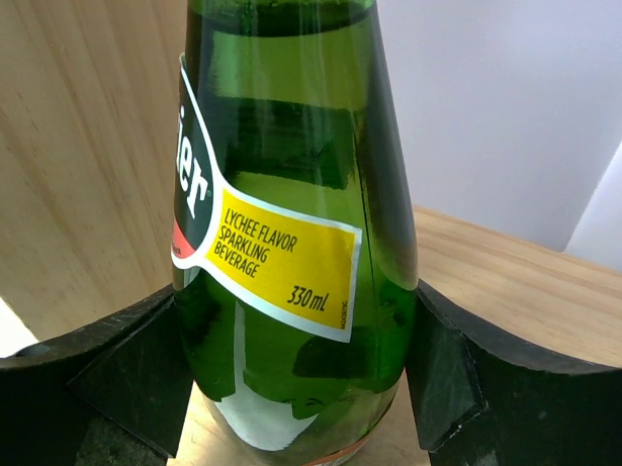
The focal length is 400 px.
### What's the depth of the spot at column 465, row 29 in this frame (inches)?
14.3 in

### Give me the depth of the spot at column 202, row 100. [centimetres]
7.6 cm

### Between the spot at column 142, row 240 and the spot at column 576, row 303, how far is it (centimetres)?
20.5 cm

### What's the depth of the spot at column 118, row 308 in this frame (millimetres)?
156 mm

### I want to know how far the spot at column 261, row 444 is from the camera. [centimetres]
11.3 cm

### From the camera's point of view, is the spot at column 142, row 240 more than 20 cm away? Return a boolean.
false

